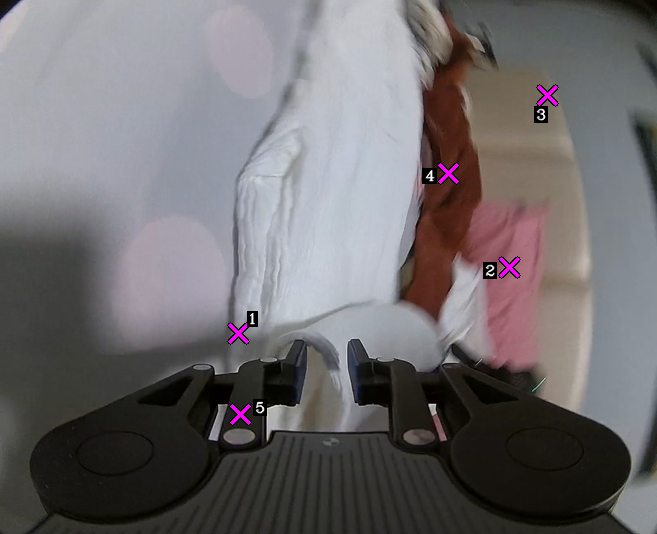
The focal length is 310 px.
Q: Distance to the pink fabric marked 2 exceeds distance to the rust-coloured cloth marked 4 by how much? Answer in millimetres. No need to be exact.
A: 154
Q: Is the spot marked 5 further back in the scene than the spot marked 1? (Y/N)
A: N
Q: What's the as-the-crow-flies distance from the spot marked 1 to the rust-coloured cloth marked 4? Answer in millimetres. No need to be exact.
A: 563
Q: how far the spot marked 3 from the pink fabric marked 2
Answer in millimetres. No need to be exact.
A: 835
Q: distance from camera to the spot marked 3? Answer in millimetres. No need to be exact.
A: 853
